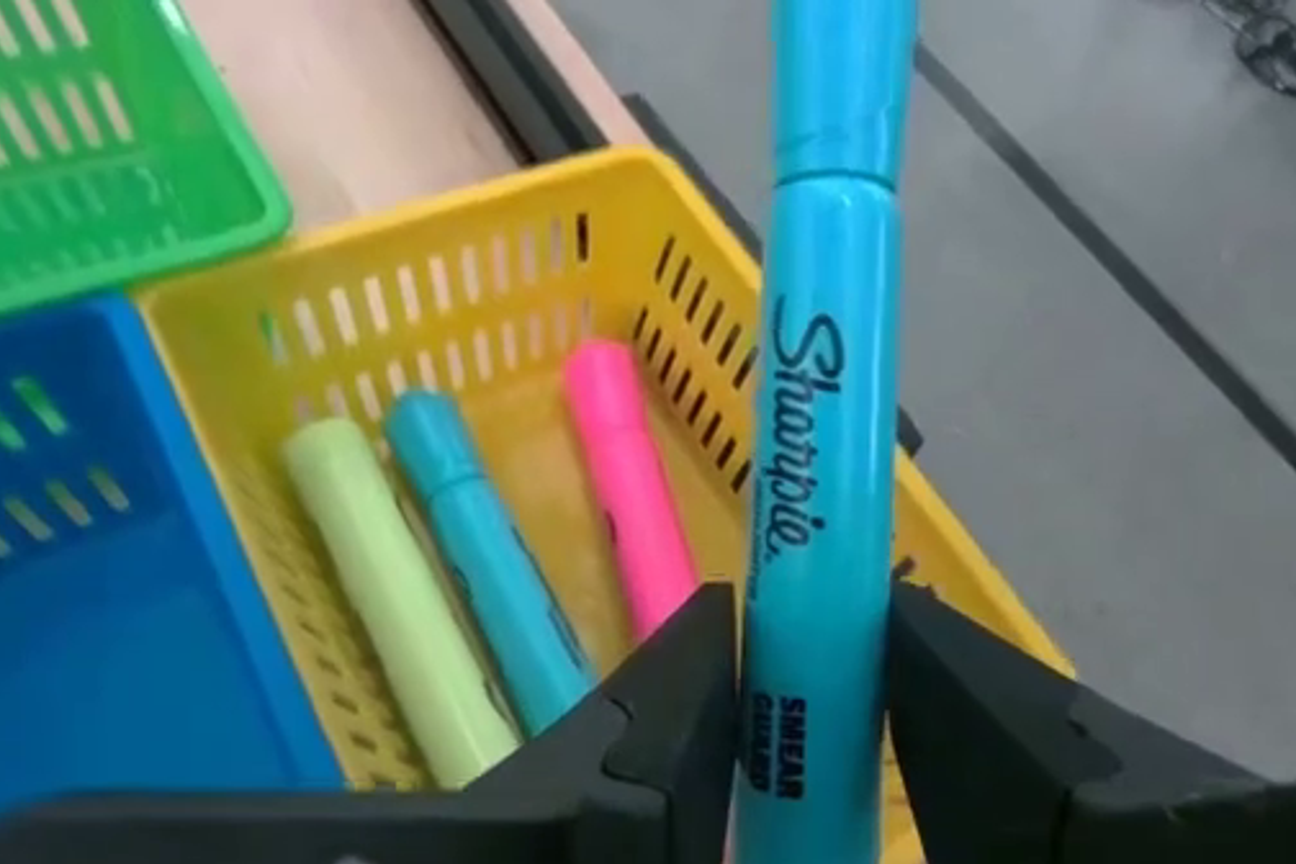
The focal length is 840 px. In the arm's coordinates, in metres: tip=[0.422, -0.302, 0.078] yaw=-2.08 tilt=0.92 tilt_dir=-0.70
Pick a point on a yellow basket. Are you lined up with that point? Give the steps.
Yellow basket: at (672, 284)
Where the gripper would land if lowered vertically: (809, 610)
Gap right in the image ≈ -0.013 m
Gap up in the image ≈ 0.101 m
Image right, in the arm's axes = (cos(yaw), sin(yaw)) = (cos(-2.08), sin(-2.08)) = (-0.487, -0.873)
Image up, in the arm's axes = (-sin(yaw), cos(yaw)) = (0.873, -0.487)
Move = gap right · image right + gap up · image up = -0.013 · (-0.487, -0.873) + 0.101 · (0.873, -0.487) = (0.095, -0.038) m
Target = tip + move = (0.422, -0.302) + (0.095, -0.038) = (0.517, -0.340) m
Distance to move = √(0.095² + (-0.038)²) = 0.102 m
Lined up (within 0.02 m)? 0.102 ≥ 0.02, so no
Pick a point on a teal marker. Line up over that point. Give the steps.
Teal marker: at (821, 387)
Where the gripper would land if lowered vertically: (809, 610)
Gap right in the image ≈ -0.008 m
Gap up in the image ≈ 0.015 m
Image right, in the arm's axes = (cos(yaw), sin(yaw)) = (cos(-2.08), sin(-2.08)) = (-0.487, -0.873)
Image up, in the arm's axes = (-sin(yaw), cos(yaw)) = (0.873, -0.487)
Move = gap right · image right + gap up · image up = -0.008 · (-0.487, -0.873) + 0.015 · (0.873, -0.487) = (0.017, 0.000) m
Target = tip + move = (0.422, -0.302) + (0.017, 0.000) = (0.439, -0.302) m
Distance to move = √(0.017² + 0.000²) = 0.017 m
Lined up already (within 0.02 m)? 0.017 < 0.02, so yes
